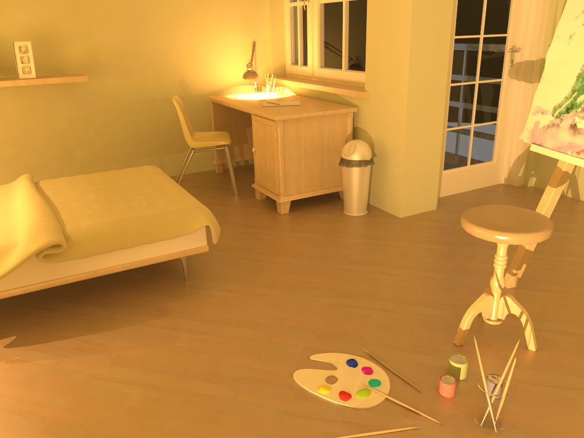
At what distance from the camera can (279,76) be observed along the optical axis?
194 inches

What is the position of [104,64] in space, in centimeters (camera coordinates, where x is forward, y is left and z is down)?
(420, 156, -129)

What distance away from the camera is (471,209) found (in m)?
2.14

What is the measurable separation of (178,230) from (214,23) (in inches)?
106

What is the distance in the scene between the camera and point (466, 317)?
2134 millimetres

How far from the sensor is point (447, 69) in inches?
137

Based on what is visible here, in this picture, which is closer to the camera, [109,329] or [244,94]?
[109,329]

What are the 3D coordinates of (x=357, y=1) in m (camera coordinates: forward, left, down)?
(3.80, -0.49, -1.63)

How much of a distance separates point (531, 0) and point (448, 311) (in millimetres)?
2693

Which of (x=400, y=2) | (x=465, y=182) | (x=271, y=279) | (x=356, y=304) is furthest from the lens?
(x=465, y=182)

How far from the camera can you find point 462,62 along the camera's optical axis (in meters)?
3.71

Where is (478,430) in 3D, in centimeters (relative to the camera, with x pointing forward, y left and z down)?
(171, -63, 71)

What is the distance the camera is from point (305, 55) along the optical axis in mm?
4597

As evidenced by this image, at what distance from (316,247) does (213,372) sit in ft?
4.23

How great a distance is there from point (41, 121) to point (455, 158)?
3335 mm

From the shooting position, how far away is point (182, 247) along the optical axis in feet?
8.67

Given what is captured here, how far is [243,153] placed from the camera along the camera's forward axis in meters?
4.87

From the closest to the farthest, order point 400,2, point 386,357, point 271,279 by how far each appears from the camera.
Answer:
point 386,357 < point 271,279 < point 400,2

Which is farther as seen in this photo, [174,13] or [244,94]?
[244,94]

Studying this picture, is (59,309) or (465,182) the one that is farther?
(465,182)

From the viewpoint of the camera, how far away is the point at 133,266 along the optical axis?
2540 mm

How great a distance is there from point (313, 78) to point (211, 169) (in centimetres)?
131

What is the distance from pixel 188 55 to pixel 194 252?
249cm
